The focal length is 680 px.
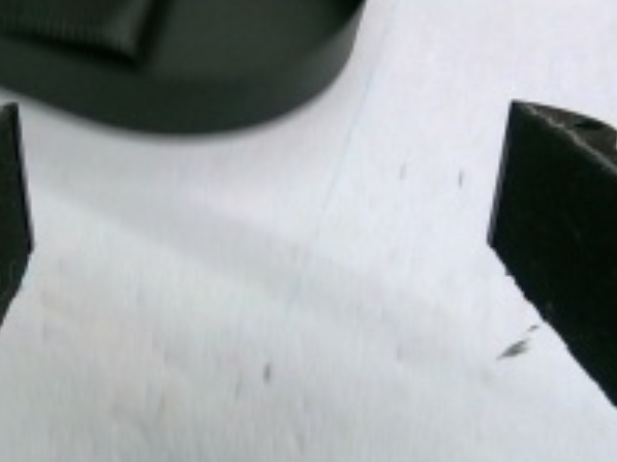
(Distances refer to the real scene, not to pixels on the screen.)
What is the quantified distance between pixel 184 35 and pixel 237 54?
0.87 inches

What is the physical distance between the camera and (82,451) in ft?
0.53

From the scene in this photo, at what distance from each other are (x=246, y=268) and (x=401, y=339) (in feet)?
0.16

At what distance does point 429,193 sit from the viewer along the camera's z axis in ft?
0.76

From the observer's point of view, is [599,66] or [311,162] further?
[599,66]

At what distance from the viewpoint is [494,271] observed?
0.22 meters

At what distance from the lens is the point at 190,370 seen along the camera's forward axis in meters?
0.18

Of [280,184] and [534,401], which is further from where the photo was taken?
[280,184]

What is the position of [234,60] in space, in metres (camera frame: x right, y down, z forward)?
(-0.028, -0.065, 0.250)

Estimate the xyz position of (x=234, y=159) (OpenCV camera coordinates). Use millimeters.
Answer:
(-25, -24, 223)

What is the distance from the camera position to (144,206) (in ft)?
0.67

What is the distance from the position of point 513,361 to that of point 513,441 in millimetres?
23

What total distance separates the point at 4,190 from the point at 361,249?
5.29 inches

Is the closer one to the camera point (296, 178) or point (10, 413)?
point (10, 413)

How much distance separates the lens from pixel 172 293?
191mm

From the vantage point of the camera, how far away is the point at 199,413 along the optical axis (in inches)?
6.86

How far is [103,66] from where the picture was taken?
0.20 m

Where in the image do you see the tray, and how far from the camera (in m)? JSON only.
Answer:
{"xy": [280, 66], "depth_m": 0.212}
